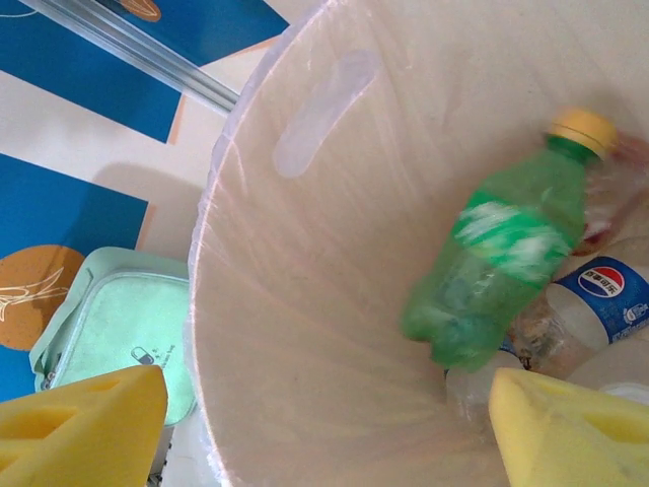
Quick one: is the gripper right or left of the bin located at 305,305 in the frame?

Right

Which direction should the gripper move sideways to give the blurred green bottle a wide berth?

Left

